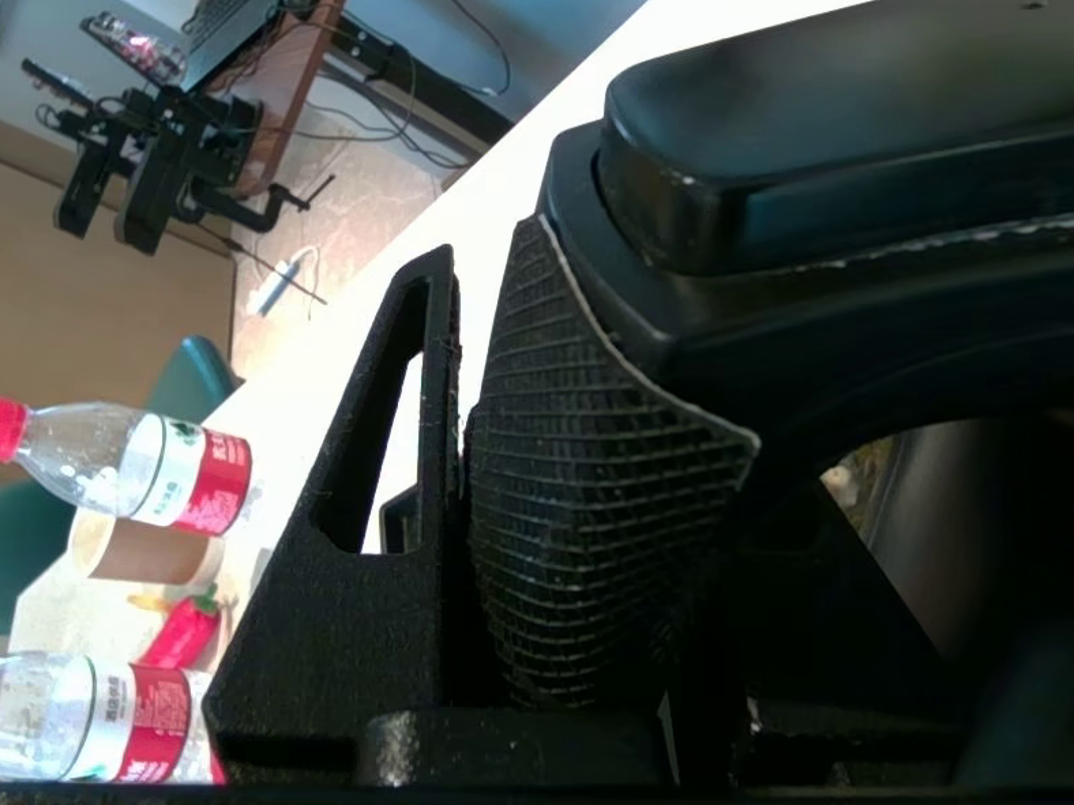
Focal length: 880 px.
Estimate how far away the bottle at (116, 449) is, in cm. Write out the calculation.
True size ≈ 6.1 cm
Edge pixels: (101, 511), (127, 408)
Apparent size = √((127 - 101)² + (511 - 408)²) = 106 px
Distance = focal length · true size / apparent size = 880 · 6.1 / 106 = 50.6 cm
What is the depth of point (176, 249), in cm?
299.9
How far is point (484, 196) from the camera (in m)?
0.548
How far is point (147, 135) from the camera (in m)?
1.076
